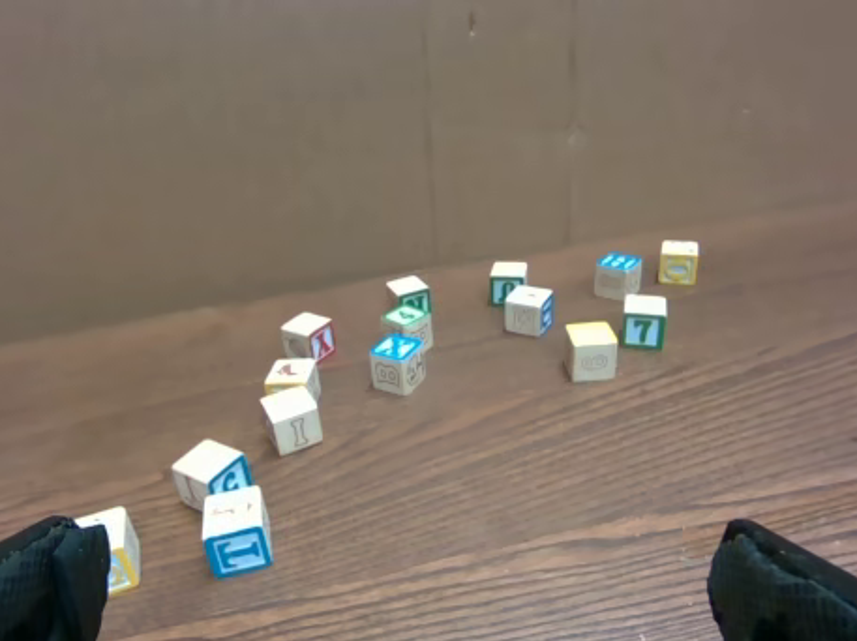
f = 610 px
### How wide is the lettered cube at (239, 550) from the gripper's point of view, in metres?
0.033 metres

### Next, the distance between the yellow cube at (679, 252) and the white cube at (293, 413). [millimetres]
377 millimetres

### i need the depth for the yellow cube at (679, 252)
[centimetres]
54.0 centimetres

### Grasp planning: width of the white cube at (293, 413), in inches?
1.2 inches

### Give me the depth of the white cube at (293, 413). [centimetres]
38.4 centimetres

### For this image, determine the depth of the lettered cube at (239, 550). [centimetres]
30.5 centimetres

